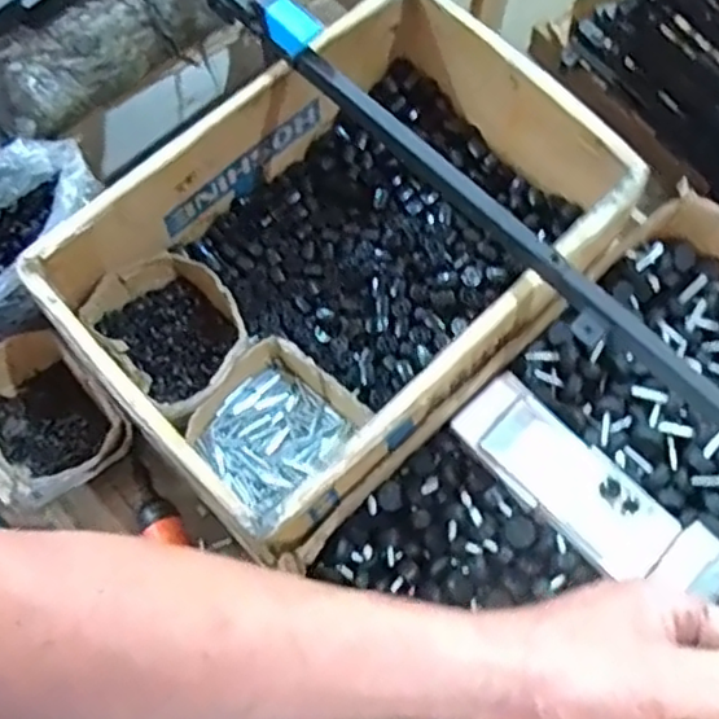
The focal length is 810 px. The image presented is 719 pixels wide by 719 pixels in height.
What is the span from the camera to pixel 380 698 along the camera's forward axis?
1.224 feet

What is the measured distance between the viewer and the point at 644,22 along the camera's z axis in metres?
1.536

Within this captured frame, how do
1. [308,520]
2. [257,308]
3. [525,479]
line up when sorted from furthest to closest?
[257,308] > [525,479] > [308,520]

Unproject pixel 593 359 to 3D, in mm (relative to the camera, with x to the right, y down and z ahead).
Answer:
(248, 0, 856)

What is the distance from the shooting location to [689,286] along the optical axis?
0.867m

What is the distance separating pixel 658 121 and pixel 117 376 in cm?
139.8

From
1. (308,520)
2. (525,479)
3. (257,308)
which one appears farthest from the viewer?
(257,308)

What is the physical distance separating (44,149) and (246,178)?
8.49 inches

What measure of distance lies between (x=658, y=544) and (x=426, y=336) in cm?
30.6

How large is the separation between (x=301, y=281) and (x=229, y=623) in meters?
0.585

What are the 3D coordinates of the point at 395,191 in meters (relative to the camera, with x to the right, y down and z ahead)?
(0.043, -0.199, 0.953)

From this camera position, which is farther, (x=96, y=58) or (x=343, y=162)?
(x=343, y=162)

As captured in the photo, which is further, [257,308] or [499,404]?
[257,308]

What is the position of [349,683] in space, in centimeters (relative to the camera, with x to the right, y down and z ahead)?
(-0.5, 14.6, 37.0)

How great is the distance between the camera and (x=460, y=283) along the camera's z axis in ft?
2.883

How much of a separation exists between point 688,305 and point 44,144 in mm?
686

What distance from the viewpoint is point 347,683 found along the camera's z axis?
0.369 m

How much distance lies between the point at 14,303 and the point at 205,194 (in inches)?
8.99

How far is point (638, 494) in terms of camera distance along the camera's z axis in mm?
771

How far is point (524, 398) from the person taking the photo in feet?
2.674

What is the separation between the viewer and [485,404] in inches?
32.06

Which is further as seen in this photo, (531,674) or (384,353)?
(384,353)

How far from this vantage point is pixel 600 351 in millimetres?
858
